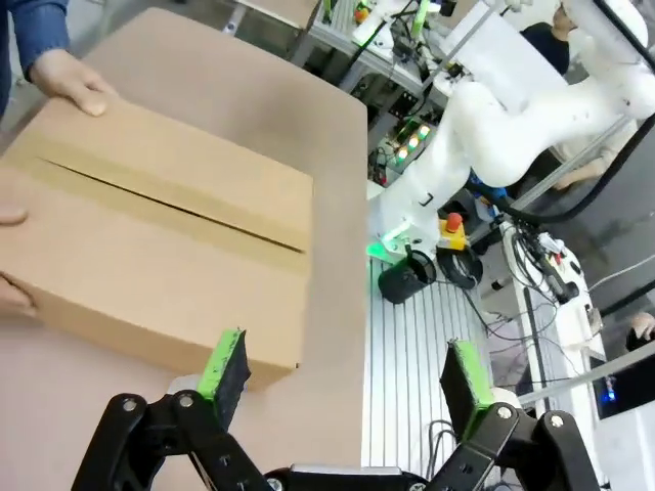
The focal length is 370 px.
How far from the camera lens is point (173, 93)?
569 millimetres

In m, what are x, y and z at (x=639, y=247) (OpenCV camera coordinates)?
(2.042, -0.025, 1.834)

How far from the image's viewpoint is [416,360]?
727mm

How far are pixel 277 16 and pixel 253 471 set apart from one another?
5.261ft

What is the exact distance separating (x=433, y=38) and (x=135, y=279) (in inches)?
93.09

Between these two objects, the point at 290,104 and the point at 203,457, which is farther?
the point at 290,104

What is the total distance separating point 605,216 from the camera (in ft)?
7.012

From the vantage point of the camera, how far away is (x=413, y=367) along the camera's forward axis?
71.4cm

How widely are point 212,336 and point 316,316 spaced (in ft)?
0.697

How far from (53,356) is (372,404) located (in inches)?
20.17

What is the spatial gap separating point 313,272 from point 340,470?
44.9 centimetres

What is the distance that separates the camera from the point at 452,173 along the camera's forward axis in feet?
2.350

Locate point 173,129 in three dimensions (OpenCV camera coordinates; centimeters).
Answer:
(-18.1, -14.2, 39.2)

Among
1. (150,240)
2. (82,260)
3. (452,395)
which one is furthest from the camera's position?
(150,240)

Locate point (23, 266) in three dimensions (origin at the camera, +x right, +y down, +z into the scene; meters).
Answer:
(-0.253, 0.013, 0.233)

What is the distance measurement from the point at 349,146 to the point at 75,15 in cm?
102.9

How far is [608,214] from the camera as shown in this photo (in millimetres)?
2112

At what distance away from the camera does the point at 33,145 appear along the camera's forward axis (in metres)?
0.286

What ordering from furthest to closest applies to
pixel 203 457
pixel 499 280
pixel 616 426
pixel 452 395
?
1. pixel 499 280
2. pixel 616 426
3. pixel 452 395
4. pixel 203 457

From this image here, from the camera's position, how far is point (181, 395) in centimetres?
9.8

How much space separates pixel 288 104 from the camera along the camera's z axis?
2.331 ft

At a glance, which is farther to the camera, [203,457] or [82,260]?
[82,260]
